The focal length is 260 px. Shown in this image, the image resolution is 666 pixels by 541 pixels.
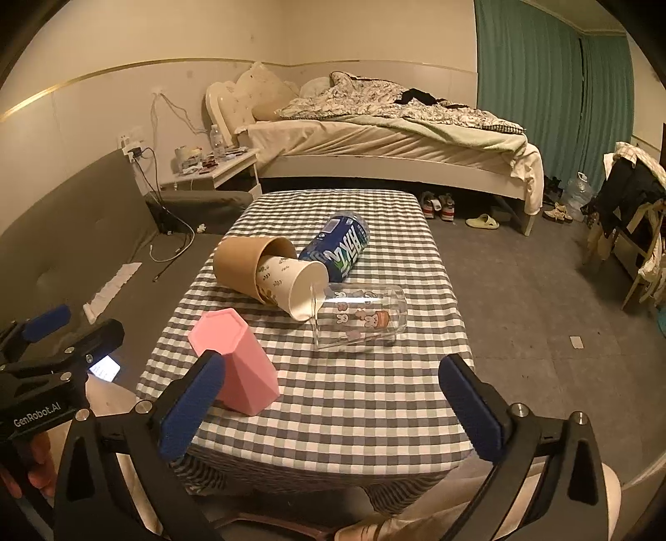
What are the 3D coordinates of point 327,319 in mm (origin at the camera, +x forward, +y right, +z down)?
(249, -6, 39)

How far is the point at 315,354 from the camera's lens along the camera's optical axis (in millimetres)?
275

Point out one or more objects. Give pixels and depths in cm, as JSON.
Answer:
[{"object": "white printed paper cup", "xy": [294, 287], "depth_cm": 27.3}]

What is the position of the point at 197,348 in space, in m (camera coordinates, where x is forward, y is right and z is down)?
(0.172, -0.104, 0.053)

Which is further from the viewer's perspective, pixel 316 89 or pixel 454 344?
pixel 316 89

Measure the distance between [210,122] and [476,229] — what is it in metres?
1.869

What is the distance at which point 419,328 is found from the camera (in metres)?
0.292

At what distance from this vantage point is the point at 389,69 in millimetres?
1985

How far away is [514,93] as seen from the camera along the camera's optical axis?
1.756 meters

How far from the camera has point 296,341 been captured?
11.36 inches

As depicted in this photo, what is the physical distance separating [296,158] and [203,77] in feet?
2.936

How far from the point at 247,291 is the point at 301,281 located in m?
0.074

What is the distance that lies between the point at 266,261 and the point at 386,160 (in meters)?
1.268

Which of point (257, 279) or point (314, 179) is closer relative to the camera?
point (257, 279)

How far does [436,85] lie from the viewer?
78.19 inches

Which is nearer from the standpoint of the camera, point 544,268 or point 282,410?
point 282,410

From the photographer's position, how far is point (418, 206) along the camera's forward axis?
0.540 meters

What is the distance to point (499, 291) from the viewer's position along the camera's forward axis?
40.17 inches
